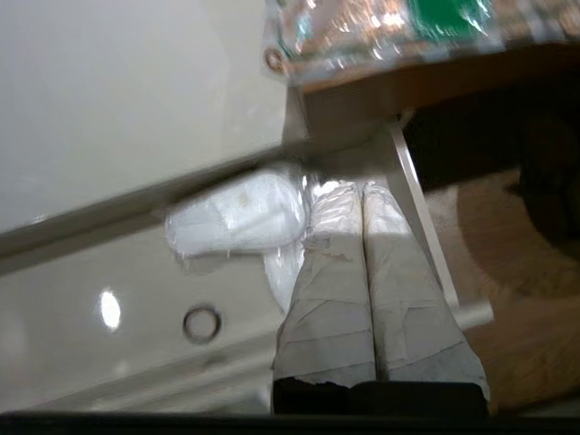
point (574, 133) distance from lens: 104 centimeters.
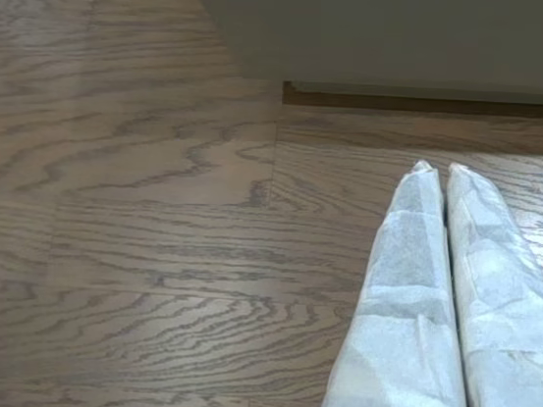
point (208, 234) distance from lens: 94 centimeters.
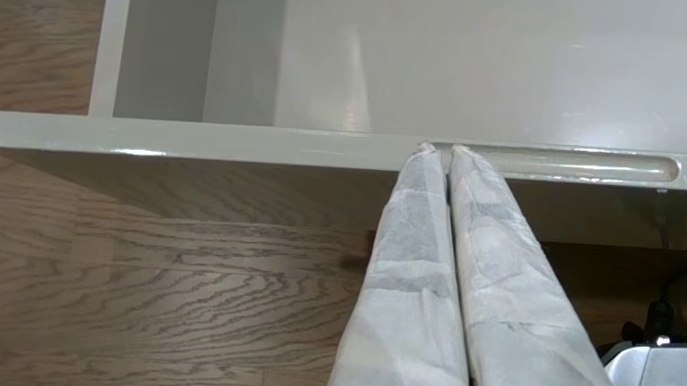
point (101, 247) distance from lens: 93 centimeters.
